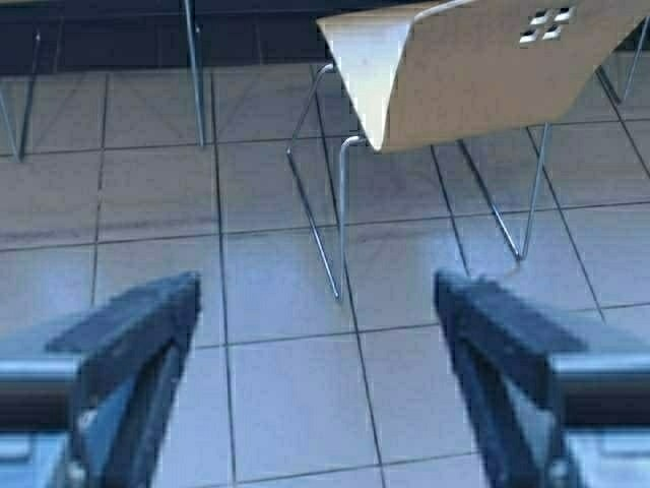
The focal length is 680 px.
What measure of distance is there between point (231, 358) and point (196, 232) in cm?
31.8

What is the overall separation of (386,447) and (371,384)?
5.16 inches

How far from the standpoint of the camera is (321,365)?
1.38 meters

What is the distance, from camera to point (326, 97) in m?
1.76

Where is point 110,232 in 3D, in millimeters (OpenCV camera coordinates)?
(-481, -66, 1504)

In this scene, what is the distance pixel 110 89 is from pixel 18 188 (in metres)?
0.36

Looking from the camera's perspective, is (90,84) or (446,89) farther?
(90,84)

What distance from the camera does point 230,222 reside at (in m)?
1.54

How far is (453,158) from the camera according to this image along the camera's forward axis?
1.69 metres

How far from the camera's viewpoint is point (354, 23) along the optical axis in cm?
132.6

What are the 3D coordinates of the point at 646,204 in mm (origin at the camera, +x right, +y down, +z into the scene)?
(800, -141, 1661)

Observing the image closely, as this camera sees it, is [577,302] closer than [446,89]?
No

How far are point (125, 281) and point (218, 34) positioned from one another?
2.609 feet

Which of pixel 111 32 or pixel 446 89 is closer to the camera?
pixel 446 89

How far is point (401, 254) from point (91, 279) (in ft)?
2.25

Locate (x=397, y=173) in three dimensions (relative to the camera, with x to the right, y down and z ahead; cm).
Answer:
(17.9, -21.8, 165.2)

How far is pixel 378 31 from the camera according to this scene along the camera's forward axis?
132.6 cm

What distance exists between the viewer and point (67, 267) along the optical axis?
4.757 feet

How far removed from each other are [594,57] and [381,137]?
36.3 cm

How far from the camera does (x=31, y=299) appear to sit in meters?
1.41

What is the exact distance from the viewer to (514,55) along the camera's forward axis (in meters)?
0.99
